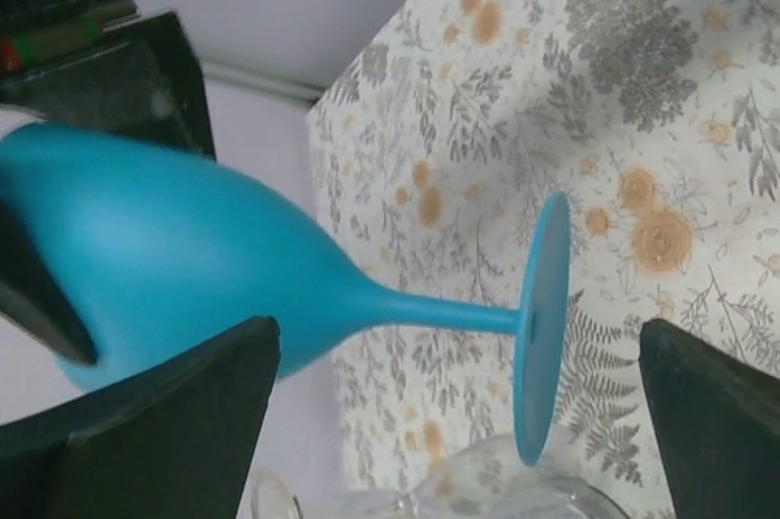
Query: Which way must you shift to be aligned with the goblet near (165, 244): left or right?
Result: Left
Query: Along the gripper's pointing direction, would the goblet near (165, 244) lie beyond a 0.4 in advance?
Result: Yes
